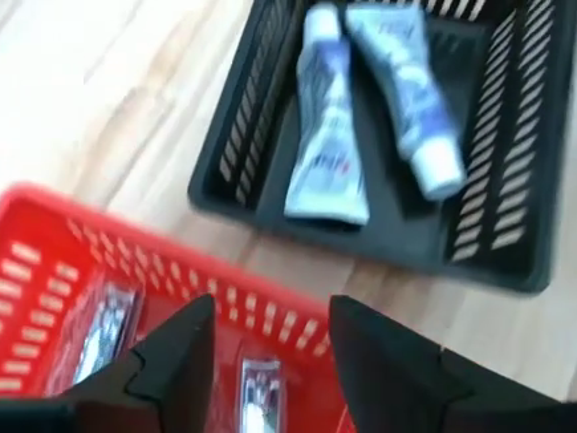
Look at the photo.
Question: If the white tube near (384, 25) were slid right in the camera's view with the gripper held still, would the two get closer?
Answer: no

Question: After spinning the image a full circle, would the white tube lie right or left of centre?
Answer: right

Question: If you slide a card upward over the picture from the bottom, which of the white tube or the white cap near (437, 158) disappears sooner?
Answer: the white cap

